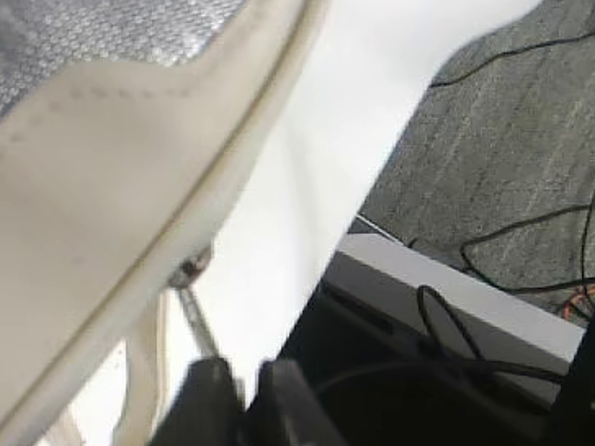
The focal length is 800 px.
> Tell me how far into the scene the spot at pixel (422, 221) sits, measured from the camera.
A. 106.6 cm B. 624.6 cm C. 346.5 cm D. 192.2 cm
A
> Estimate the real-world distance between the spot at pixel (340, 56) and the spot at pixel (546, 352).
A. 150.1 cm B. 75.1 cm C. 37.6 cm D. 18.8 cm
C
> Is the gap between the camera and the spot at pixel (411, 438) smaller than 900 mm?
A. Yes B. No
A
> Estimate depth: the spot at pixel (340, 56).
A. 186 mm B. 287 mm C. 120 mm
B
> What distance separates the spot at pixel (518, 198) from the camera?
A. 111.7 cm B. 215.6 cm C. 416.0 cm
A
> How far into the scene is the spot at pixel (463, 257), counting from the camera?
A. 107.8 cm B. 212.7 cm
A
